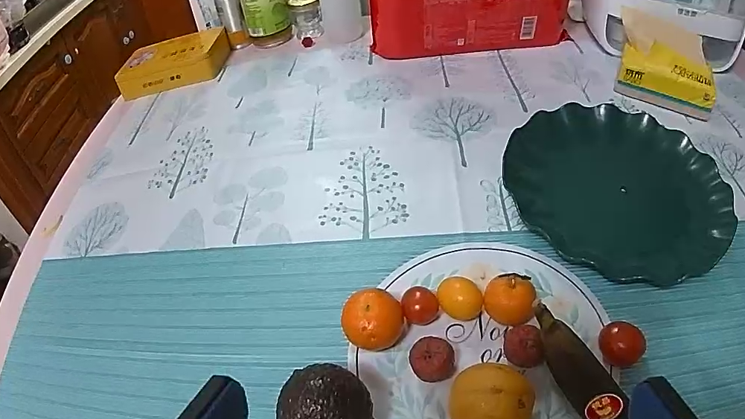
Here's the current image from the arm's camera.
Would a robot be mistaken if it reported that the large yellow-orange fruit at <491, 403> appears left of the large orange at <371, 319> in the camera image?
yes
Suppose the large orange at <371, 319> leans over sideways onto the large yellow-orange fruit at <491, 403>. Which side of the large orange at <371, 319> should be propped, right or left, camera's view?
right
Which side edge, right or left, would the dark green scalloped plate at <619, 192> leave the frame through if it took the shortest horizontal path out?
right
